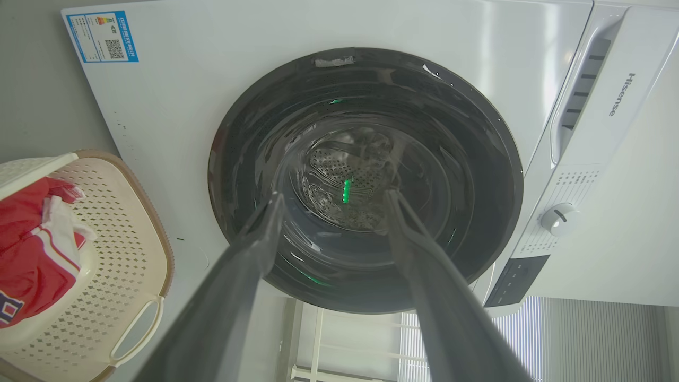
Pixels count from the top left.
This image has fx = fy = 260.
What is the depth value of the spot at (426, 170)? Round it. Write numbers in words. forty-two centimetres
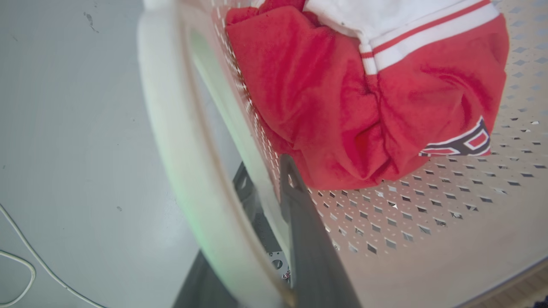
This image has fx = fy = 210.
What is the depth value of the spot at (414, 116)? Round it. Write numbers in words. fourteen centimetres
